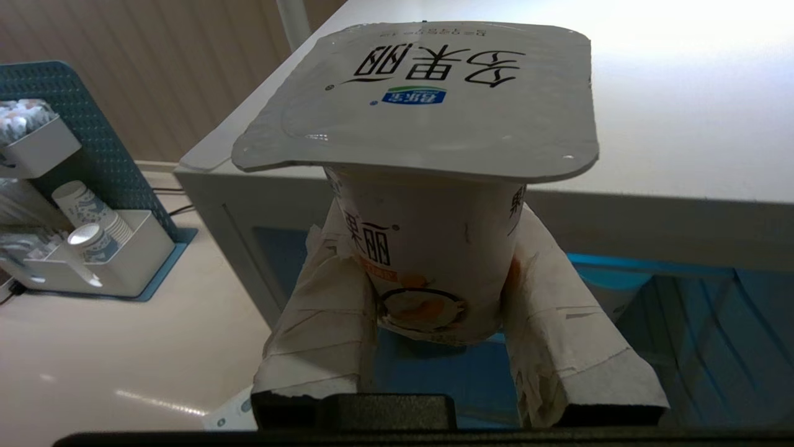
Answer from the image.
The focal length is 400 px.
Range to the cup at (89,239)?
69.9 centimetres
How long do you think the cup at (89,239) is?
7.4 centimetres
